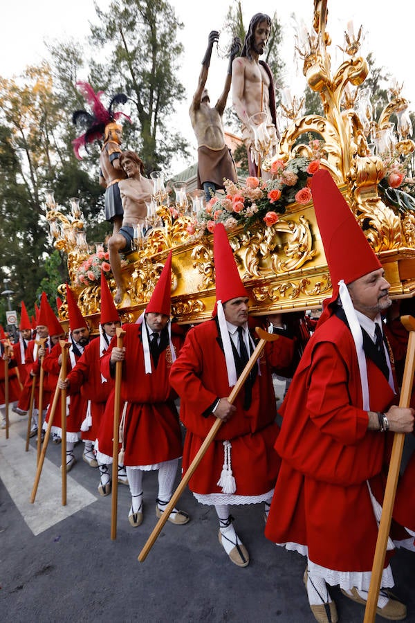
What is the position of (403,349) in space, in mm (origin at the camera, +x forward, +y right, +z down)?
(2619, 1534, 295)

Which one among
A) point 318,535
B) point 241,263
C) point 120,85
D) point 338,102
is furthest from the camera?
point 120,85

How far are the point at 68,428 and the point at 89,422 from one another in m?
0.55

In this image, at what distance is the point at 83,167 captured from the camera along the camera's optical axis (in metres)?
15.3

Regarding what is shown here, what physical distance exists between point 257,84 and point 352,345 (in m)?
3.37

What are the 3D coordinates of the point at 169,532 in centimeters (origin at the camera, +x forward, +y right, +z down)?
(290, -33, 191)

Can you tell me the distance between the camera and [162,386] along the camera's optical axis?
3.22 metres

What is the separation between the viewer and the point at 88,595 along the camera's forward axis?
2316 mm

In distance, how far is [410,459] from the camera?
179cm

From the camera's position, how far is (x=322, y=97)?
2.27 meters

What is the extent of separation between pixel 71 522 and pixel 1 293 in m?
15.4

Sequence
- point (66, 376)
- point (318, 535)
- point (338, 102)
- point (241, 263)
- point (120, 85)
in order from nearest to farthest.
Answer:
point (318, 535) → point (338, 102) → point (241, 263) → point (66, 376) → point (120, 85)

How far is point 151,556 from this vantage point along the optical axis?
260 cm

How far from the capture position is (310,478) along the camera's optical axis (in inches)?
70.3

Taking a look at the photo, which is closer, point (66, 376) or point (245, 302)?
point (245, 302)

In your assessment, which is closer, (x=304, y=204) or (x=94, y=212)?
(x=304, y=204)

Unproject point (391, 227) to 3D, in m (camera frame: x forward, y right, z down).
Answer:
(1.92, 1.06, -0.48)

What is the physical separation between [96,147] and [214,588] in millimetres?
16034

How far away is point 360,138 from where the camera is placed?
2.14 metres

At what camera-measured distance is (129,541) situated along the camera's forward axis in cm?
283

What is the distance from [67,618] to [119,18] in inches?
671

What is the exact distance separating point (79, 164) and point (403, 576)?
1719 centimetres

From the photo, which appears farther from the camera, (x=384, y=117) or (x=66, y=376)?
(x=66, y=376)
